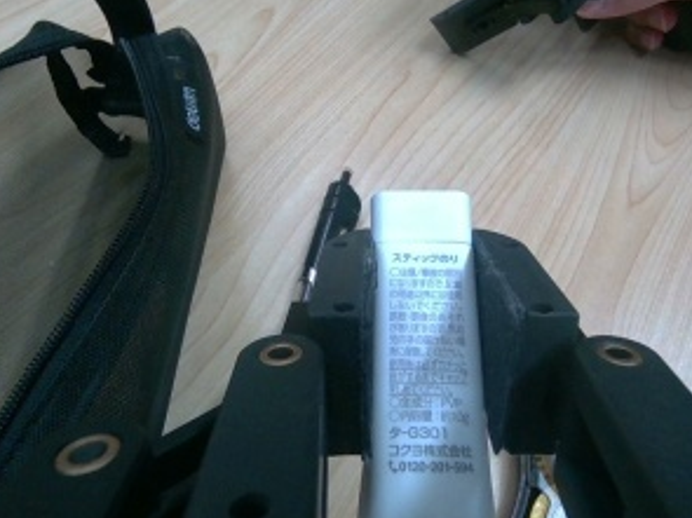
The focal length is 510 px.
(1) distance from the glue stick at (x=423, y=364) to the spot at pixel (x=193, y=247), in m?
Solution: 0.088 m
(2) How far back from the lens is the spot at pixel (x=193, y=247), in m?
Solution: 0.152 m
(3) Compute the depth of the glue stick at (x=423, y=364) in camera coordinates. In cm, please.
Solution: 9.0 cm
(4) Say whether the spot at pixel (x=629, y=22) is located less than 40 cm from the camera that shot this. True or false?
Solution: True
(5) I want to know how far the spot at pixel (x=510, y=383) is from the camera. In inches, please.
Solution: 3.0 in
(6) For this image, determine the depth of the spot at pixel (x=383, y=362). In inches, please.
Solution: 3.6 in
